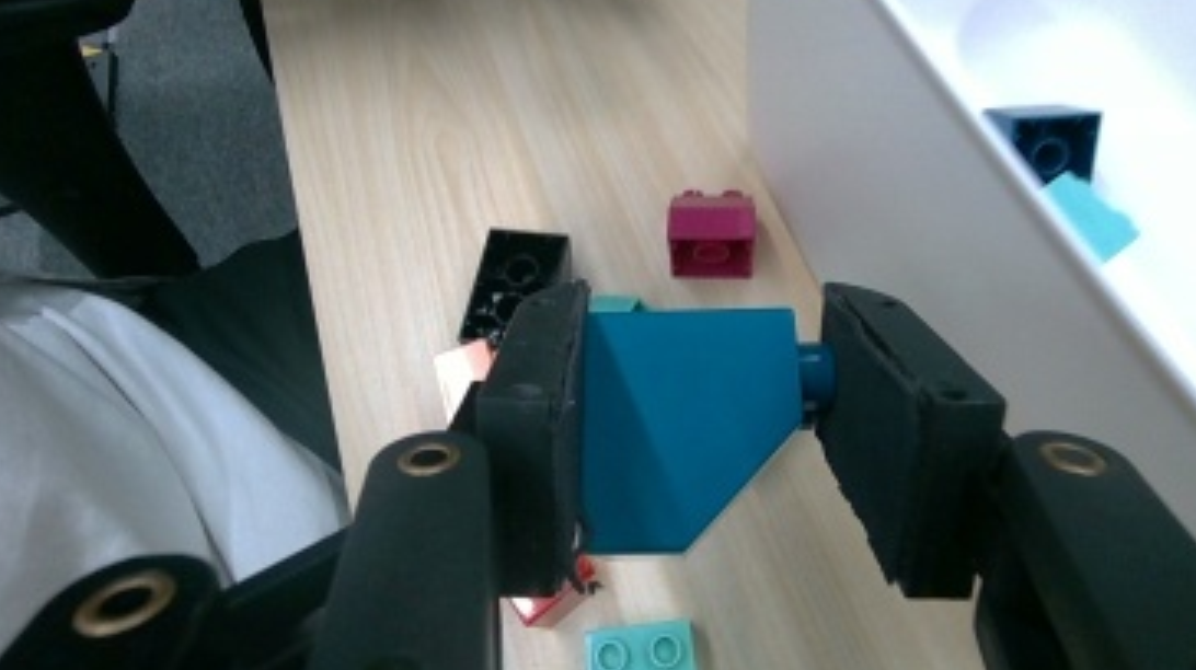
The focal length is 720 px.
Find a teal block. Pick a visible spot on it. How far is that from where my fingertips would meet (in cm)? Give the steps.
Where the fingertips would meet: at (698, 346), depth ≈ 11.2 cm
Teal block: at (642, 655), depth ≈ 20.7 cm
Ahead = object depth − fingertip depth = 20.7 − 11.2 = 9.5 cm
Right of the fingertips ≈ -0.9 cm
Down from the fingertips ≈ 9.7 cm
Distance = √(ahead² + right² + down²) = √(9.5² + (-0.9)² + 9.7²) = 13.6 cm
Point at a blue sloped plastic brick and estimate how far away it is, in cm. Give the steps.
Pixel: (694, 399)
Edges: (691, 313), (691, 543)
Size in pixels = 543 − 313 = 230 px
Real size ≈ 3.1 cm
Distance from the camera = focal length × real size ÷ size in pixels = 720 × 3.1 ÷ 230 = 9.7 cm
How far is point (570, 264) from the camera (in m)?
0.275
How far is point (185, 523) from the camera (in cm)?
28.1
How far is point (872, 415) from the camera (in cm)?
8.4
